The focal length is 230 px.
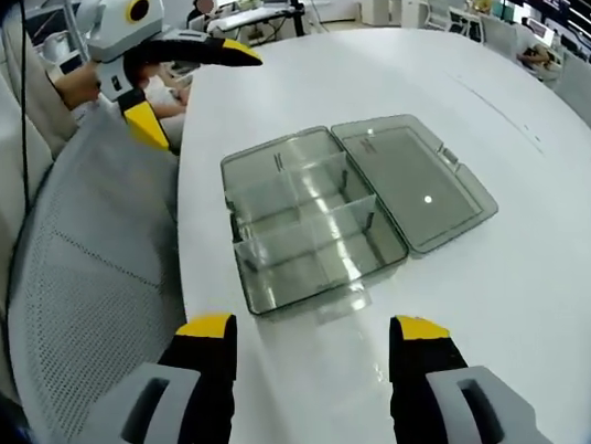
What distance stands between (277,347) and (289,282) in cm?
5.7

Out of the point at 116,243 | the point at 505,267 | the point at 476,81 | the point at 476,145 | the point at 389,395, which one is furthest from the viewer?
the point at 476,81

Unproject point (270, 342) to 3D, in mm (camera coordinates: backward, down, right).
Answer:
(-172, 98, -22)

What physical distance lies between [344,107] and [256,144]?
0.479ft

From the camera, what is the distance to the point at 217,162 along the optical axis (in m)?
0.30

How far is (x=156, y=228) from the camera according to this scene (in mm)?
272

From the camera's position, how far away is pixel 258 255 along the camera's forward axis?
0.610 feet

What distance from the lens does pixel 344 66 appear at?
41.3cm

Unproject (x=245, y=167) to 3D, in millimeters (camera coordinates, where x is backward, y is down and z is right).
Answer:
(-237, -57, -53)

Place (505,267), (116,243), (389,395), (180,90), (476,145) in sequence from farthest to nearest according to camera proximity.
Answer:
1. (180,90)
2. (476,145)
3. (116,243)
4. (505,267)
5. (389,395)

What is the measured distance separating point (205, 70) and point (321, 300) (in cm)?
72.9

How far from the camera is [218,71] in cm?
52.8

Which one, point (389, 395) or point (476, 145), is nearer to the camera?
point (389, 395)

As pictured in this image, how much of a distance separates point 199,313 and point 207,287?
0.03 m

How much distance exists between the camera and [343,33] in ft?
1.94

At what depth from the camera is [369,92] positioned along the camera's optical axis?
34.0 centimetres

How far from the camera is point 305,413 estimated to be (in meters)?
0.14

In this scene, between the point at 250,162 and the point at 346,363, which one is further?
the point at 250,162

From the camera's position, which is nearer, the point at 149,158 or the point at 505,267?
the point at 505,267

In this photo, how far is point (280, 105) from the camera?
13.84 inches

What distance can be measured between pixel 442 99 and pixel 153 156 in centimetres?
48.2

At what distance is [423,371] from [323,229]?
13.6 centimetres

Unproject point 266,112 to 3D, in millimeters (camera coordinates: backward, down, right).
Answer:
(-348, -177, -50)
